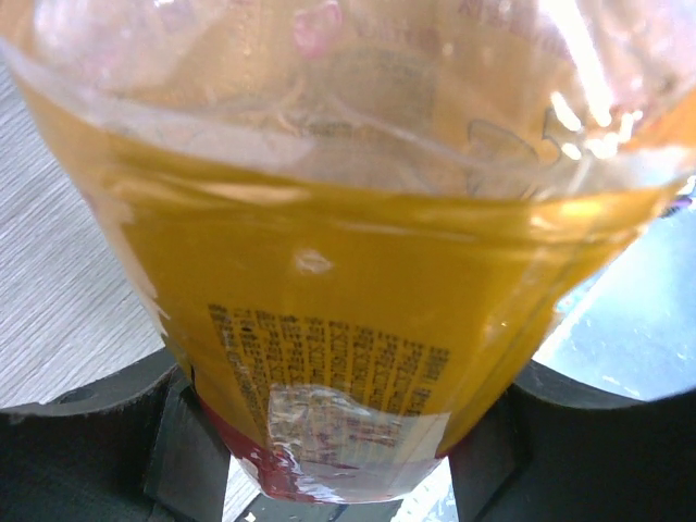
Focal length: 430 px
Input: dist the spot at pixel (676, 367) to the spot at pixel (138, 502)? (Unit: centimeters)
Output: 54.2 centimeters
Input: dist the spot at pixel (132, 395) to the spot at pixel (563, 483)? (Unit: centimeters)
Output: 7.2 centimeters
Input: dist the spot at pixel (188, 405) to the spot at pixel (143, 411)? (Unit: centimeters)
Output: 2.1 centimeters
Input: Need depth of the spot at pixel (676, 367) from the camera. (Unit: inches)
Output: 17.6 inches
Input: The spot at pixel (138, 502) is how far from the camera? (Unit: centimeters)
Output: 7.1 centimeters
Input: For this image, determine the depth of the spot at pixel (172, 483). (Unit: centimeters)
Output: 8.4 centimeters
